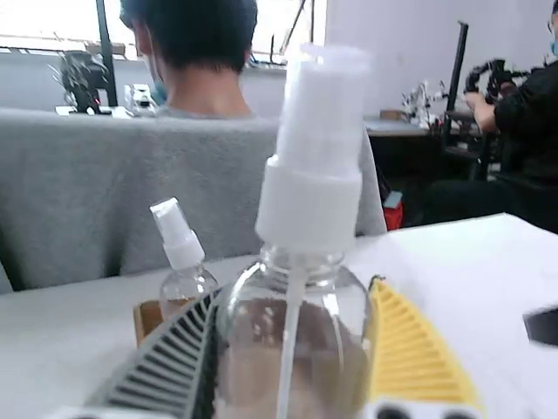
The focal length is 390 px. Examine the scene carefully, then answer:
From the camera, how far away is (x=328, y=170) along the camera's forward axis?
0.285ft

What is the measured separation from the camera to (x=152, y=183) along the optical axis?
45.1 centimetres

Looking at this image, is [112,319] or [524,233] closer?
[112,319]

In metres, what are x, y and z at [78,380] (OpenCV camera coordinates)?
(-0.168, 0.140, 0.329)

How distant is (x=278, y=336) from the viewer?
95 mm

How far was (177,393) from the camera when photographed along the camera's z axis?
0.081m

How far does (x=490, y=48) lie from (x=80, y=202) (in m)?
3.900

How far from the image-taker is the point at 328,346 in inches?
3.77

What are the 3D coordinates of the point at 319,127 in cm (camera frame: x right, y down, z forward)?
(0.8, -1.8, 8.5)

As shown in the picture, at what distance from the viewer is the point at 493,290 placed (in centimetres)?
49.5

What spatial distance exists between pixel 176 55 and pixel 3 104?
267.8 centimetres

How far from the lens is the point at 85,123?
0.410 metres

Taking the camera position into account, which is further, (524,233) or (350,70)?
(524,233)

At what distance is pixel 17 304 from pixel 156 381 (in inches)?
16.93

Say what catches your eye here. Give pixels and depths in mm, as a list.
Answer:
- held bottle (293,340): 95 mm

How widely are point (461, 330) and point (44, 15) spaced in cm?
304.6

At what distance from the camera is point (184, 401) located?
0.261ft

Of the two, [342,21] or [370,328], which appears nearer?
[370,328]
